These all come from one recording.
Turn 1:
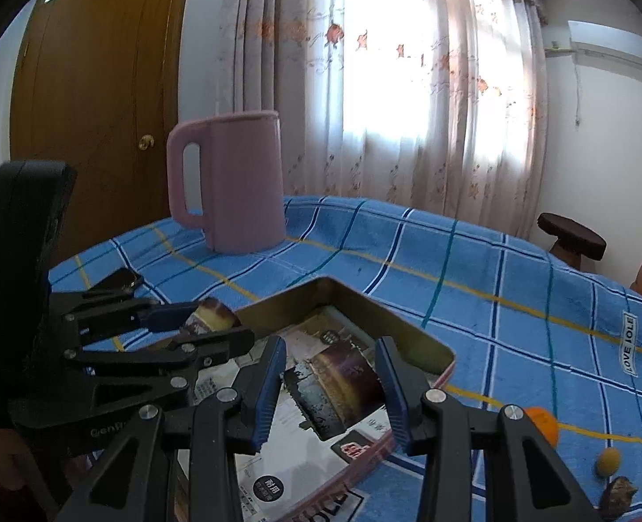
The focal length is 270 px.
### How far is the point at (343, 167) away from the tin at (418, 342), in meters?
About 1.003 meters

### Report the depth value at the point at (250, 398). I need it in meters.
About 0.073 meters

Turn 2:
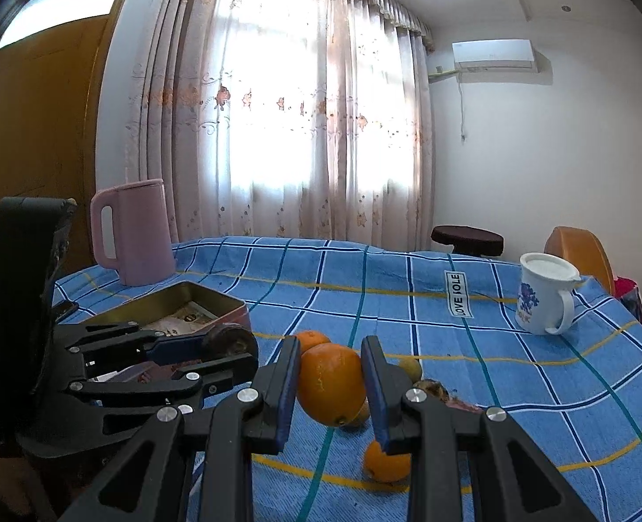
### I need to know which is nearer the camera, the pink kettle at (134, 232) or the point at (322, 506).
The point at (322, 506)

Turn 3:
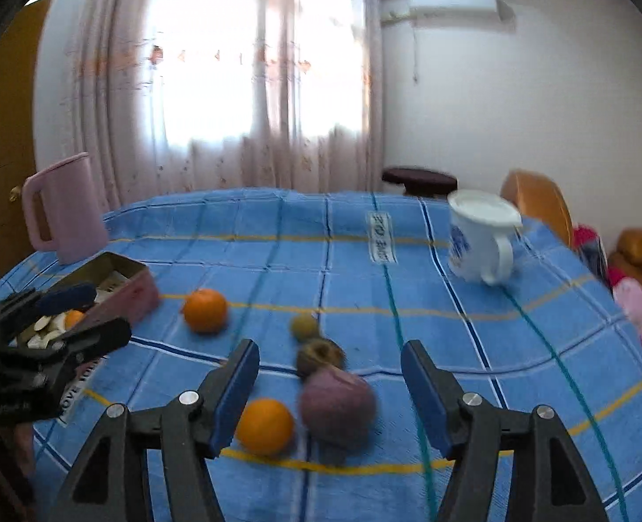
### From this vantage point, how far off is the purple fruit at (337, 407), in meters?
About 0.132 meters

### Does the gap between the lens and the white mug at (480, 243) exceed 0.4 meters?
No

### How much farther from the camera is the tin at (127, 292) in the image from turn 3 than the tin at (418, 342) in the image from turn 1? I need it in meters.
0.045 meters

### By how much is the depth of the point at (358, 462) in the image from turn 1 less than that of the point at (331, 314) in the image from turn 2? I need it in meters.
0.268 meters

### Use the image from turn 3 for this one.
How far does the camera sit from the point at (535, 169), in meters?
About 1.621 meters

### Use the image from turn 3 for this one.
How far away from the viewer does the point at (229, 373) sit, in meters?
About 0.085 meters

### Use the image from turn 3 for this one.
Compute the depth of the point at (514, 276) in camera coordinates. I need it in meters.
About 0.291 meters

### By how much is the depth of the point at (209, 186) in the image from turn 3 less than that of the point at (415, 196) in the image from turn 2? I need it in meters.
0.931 meters

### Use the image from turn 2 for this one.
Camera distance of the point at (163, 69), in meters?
About 0.795 meters

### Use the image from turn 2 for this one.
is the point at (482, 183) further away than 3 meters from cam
No

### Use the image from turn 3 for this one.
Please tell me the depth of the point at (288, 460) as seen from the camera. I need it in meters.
About 0.136 meters

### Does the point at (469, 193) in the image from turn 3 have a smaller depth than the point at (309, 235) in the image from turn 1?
Yes

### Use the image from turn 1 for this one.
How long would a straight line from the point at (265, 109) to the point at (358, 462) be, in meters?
About 1.013 meters

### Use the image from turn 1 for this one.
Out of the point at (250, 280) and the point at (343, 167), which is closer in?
The point at (250, 280)

